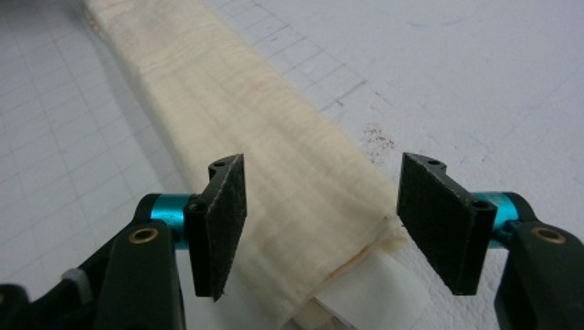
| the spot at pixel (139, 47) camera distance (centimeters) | 19.7 |
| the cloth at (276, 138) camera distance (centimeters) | 15.0 |
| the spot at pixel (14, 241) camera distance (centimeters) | 14.5 |
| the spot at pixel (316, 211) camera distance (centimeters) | 11.7 |
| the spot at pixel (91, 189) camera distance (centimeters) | 15.7 |
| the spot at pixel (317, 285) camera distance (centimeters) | 9.5 |
